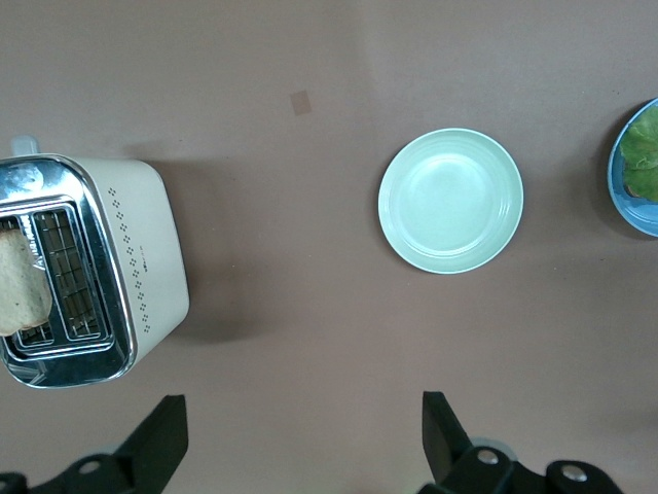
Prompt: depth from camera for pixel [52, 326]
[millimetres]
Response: about 422 mm

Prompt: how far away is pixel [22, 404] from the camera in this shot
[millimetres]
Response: about 649 mm

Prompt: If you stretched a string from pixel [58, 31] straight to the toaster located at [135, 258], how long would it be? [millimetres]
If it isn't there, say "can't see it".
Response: about 354 mm

